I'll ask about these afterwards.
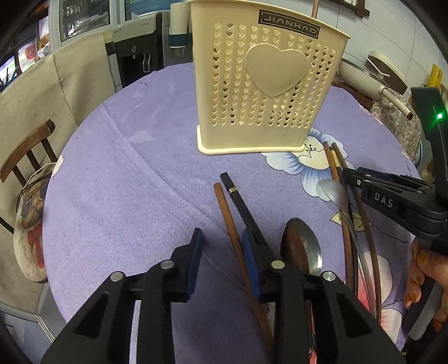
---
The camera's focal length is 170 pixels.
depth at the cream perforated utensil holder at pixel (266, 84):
4.9 inches.
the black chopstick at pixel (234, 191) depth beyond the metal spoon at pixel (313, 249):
1.9 inches.
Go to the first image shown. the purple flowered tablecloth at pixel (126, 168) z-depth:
6.6 inches.
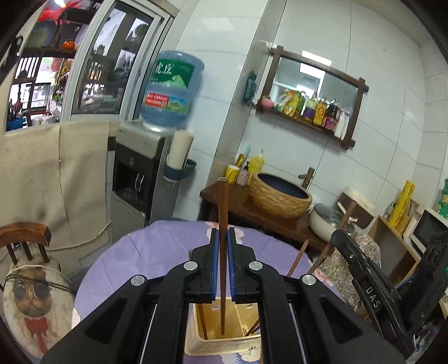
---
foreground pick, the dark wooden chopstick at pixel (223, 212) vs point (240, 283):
Point (240, 283).
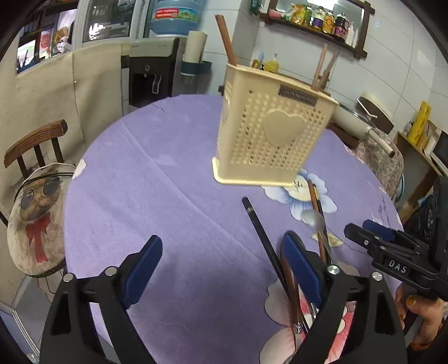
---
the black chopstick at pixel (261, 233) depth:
7.7 inches.
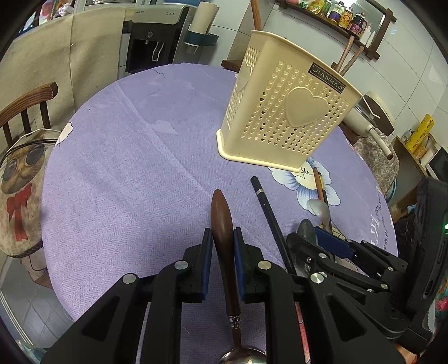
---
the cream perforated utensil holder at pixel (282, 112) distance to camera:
6.4 inches.
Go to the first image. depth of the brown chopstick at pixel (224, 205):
5.7 inches.
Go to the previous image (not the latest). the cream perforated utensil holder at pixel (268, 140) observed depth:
7.9 inches.
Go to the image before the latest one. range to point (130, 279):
2.5 inches.
